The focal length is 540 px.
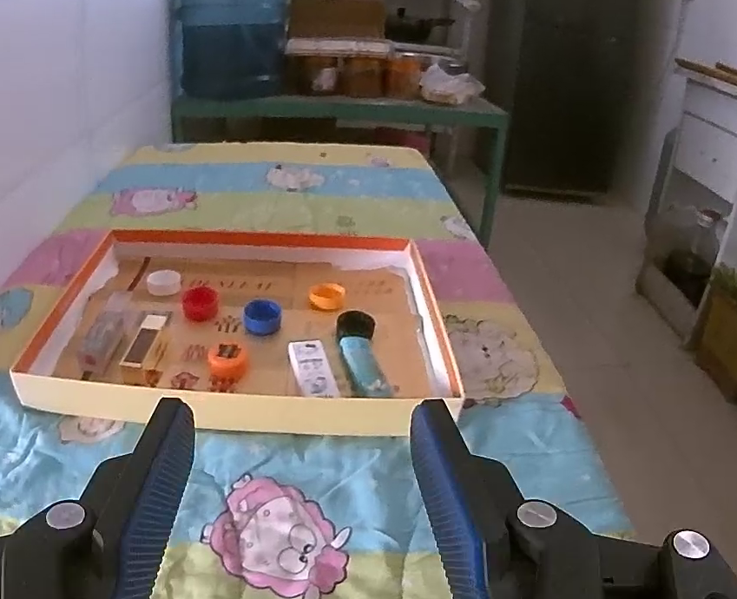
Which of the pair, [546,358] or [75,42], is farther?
[75,42]

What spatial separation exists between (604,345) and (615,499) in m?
1.189

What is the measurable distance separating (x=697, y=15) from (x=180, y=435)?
97.43 inches

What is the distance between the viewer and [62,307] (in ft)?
1.248

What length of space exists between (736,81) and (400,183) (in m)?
1.021

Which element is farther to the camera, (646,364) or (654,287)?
(654,287)

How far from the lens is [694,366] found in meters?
1.306

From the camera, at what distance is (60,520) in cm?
7.0

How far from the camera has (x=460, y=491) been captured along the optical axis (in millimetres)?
87

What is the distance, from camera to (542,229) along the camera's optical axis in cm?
202.3

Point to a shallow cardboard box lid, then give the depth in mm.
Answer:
(230, 411), 318 mm

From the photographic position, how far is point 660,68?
199.8 centimetres

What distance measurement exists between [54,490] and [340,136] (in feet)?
6.032

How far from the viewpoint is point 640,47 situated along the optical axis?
2.093 m

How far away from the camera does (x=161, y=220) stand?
59.2cm

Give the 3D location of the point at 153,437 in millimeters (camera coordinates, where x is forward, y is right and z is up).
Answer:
(99, -42, -28)

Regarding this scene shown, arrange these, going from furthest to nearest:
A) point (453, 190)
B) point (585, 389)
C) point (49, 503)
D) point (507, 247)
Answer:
point (453, 190)
point (507, 247)
point (585, 389)
point (49, 503)

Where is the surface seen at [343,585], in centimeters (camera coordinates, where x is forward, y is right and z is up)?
(24.7, -0.9, -14.7)
